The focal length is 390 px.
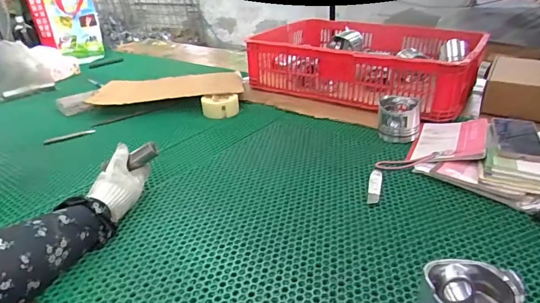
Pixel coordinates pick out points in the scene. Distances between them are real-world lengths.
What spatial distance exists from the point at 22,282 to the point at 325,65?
0.800 metres

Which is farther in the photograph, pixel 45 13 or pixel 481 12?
pixel 481 12

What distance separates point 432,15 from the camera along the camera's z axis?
6.805 ft

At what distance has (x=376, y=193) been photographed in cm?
66.6

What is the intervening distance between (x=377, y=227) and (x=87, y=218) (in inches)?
16.86

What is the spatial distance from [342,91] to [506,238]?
55.3 cm

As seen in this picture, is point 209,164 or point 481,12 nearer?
point 209,164

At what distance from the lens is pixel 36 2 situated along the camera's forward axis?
55.82 inches

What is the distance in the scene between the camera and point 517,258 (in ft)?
1.738

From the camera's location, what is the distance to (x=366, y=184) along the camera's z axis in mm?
697

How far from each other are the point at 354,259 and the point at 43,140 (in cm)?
78.3

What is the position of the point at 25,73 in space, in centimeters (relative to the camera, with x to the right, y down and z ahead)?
(-77.4, -24.8, 122.4)

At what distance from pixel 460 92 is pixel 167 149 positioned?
0.673 meters

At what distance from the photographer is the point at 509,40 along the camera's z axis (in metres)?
1.865

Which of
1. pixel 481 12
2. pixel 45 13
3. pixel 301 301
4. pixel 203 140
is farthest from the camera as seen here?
pixel 481 12

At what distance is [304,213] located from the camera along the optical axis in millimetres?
634

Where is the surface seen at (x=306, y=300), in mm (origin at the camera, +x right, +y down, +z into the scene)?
(45, 185, 480)

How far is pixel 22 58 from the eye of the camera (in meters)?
1.202

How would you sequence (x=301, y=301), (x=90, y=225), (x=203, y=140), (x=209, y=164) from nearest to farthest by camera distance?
(x=301, y=301), (x=90, y=225), (x=209, y=164), (x=203, y=140)

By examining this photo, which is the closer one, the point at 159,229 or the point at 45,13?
the point at 159,229

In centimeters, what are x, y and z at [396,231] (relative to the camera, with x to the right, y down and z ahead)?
(19.1, 12.2, 58.5)

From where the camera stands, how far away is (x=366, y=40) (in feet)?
4.247

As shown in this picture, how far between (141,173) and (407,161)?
0.496 metres
